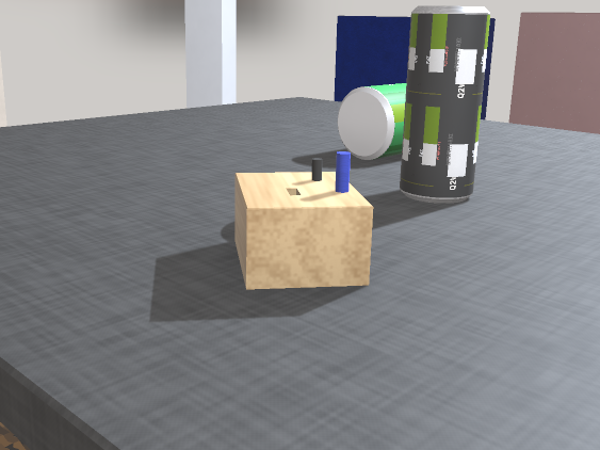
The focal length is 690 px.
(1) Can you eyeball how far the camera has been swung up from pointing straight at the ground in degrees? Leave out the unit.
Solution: 73
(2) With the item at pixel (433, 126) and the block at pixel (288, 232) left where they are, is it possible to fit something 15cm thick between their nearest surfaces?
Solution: no
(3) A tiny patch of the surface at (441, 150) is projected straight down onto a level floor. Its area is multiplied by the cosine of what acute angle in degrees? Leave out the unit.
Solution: 90
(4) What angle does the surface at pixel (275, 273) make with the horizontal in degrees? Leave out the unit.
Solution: 90
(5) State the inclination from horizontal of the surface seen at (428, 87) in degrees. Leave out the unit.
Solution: 90
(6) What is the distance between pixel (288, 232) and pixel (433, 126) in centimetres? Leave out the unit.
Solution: 19
